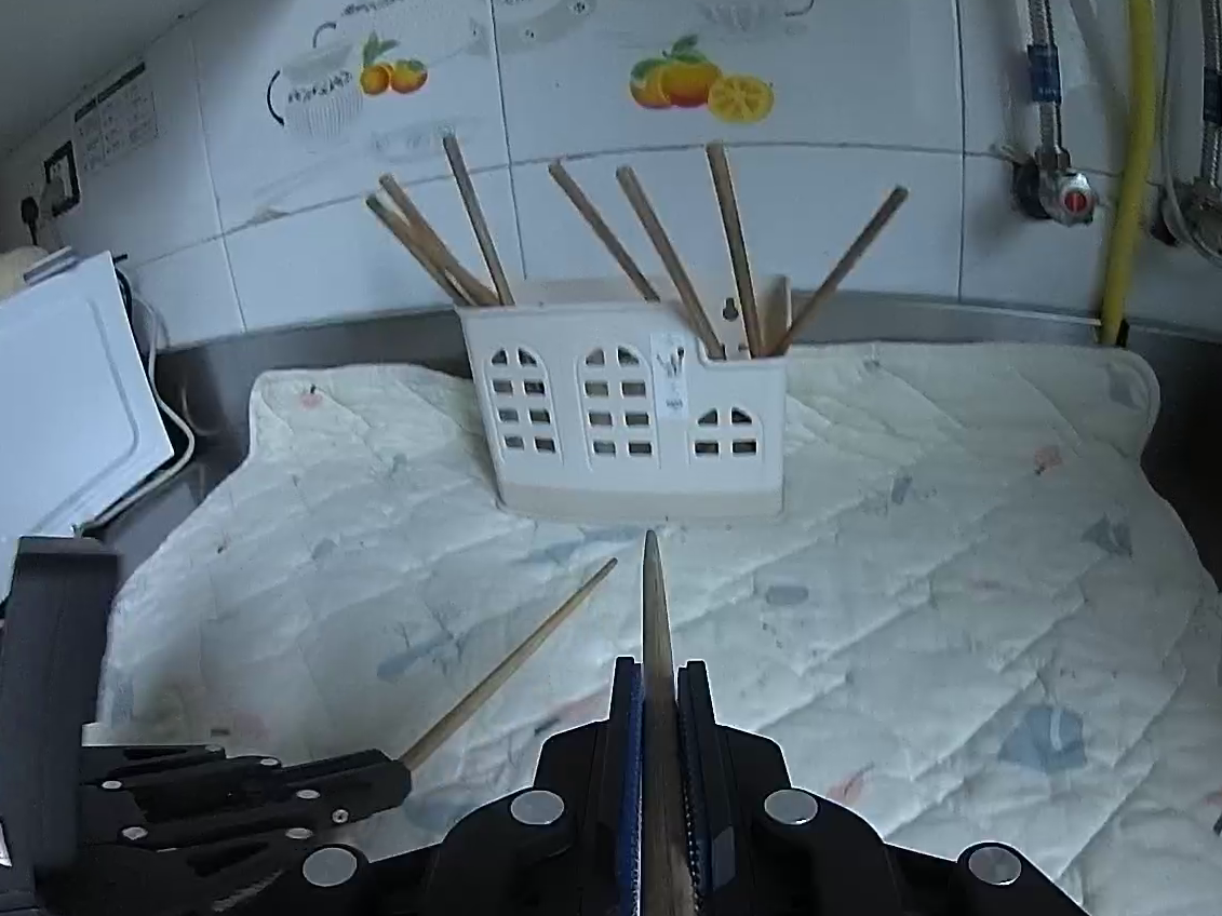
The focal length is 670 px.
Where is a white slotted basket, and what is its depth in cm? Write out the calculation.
Position in the image: (607, 409)
Opposite edges: (479, 406), (785, 396)
Span in pixels = sqrt((785 - 479)^2 + (406 - 396)^2) = 306 px
Actual span: about 18.7 cm
Depth = focal length * actual span / span in pixels = 670 * 18.7 / 306 = 40.9 cm
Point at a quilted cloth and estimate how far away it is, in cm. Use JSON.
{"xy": [974, 629], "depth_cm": 30.9}
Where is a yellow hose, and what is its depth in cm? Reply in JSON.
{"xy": [1124, 283], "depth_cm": 37.1}
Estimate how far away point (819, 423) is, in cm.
47.0
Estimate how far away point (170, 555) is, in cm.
43.2
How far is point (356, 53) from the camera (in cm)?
40.7
